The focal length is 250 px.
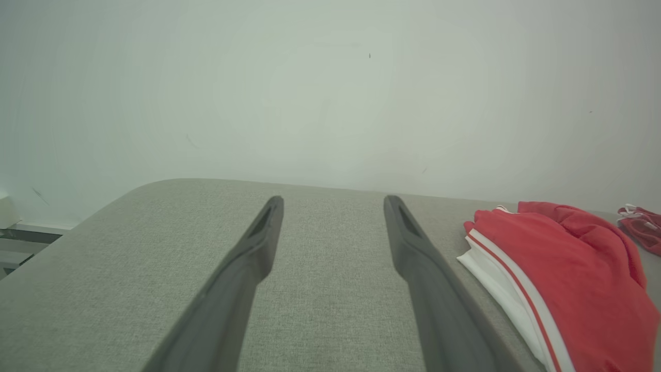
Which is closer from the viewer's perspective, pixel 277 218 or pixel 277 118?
pixel 277 218

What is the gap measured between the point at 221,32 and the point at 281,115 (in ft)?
0.665

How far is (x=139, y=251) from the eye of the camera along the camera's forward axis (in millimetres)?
278

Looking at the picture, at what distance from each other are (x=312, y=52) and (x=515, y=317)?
0.561 m

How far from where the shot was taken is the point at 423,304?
0.243 ft

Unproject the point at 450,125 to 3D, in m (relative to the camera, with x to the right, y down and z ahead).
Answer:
(0.286, -0.170, 0.595)

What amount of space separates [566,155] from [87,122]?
1.205 meters

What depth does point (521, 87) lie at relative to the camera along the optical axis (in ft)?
1.845

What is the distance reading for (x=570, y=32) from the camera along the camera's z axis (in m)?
0.516

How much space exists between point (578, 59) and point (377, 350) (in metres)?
0.767

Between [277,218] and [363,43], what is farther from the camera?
[363,43]

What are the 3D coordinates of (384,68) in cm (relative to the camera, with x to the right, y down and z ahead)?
(11.7, -28.0, 54.2)

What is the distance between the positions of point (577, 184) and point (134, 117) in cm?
116.2

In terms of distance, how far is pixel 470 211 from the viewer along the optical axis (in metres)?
0.438

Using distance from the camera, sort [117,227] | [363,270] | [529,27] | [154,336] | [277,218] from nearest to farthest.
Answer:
[277,218]
[154,336]
[363,270]
[117,227]
[529,27]

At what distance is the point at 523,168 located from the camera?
0.643 m

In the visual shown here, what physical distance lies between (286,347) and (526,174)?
0.740 meters

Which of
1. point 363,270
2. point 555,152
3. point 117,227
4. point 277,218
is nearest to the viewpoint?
point 277,218

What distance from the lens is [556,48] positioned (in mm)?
530

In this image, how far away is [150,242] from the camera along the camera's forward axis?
0.293m

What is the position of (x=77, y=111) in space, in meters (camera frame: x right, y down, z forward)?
(-0.603, -0.200, 0.560)

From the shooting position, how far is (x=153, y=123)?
577 millimetres

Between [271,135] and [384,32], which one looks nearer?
[384,32]
